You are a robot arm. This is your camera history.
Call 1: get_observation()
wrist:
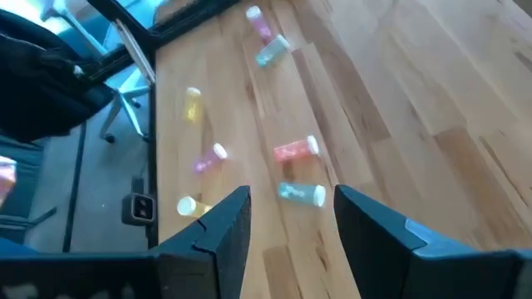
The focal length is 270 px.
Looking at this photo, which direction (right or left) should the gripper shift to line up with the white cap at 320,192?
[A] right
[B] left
[A]
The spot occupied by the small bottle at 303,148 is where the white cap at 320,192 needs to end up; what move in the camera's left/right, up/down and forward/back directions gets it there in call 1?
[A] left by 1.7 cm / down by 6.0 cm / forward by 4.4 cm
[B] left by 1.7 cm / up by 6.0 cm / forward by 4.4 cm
[B]
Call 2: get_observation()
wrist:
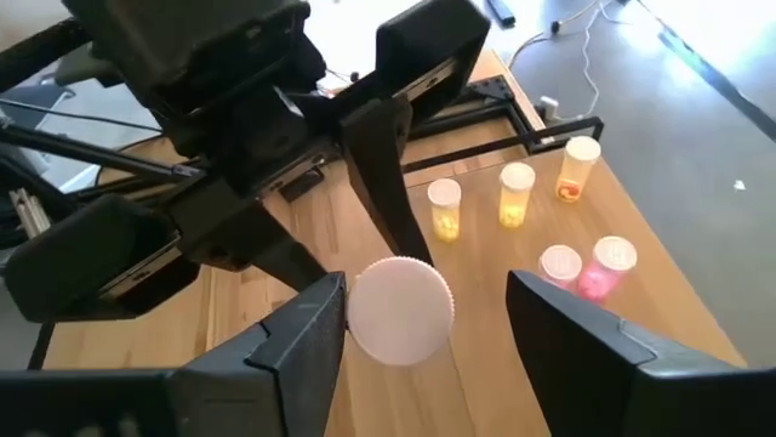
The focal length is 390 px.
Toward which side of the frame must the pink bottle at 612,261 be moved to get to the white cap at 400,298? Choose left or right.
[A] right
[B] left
[B]
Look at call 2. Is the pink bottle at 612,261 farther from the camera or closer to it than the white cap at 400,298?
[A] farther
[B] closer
[A]
